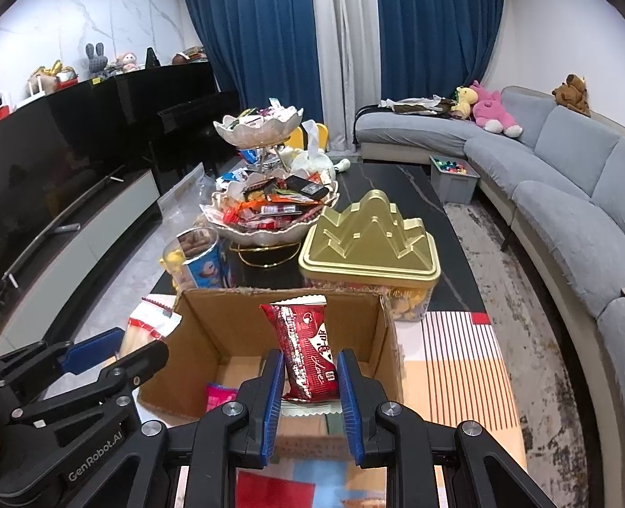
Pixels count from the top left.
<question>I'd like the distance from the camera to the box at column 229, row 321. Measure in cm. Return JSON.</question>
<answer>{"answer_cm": 32}</answer>
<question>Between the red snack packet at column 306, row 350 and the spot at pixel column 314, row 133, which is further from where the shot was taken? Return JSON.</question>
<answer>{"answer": "spot at pixel column 314, row 133"}</answer>
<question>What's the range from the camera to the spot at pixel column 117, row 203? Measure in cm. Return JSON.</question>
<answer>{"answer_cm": 121}</answer>
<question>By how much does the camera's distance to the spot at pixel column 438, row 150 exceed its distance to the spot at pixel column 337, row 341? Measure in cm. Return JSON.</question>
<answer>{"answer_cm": 129}</answer>
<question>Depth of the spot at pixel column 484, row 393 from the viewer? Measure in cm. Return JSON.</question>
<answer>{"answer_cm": 30}</answer>
